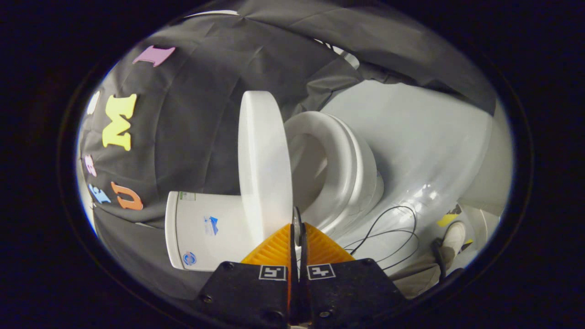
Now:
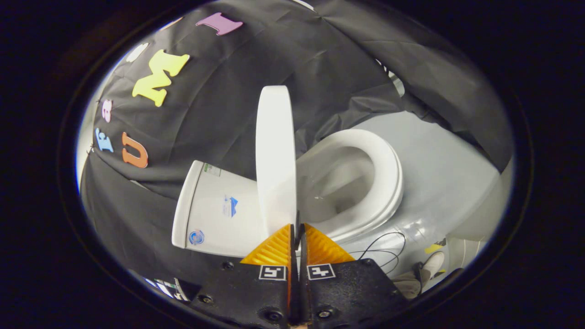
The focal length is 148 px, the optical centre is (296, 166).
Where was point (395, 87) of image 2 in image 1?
[346, 60]
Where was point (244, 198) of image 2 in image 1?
[223, 215]
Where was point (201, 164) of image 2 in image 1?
[176, 193]
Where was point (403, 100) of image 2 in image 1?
[359, 70]
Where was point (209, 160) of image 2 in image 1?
[191, 186]
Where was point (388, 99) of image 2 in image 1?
[344, 73]
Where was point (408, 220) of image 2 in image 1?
[408, 191]
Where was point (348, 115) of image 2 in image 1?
[310, 101]
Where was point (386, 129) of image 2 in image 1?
[352, 103]
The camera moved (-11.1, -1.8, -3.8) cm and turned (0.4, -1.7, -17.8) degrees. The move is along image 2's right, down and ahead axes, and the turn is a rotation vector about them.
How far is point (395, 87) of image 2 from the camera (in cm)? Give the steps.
Match in image 1: (346, 60)
Lens distortion: too large to triangulate
Depth by eye ≈ 69.0 cm
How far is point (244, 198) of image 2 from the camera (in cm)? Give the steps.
Match in image 1: (223, 215)
Lens distortion: too large to triangulate
Depth by eye ≈ 52.6 cm
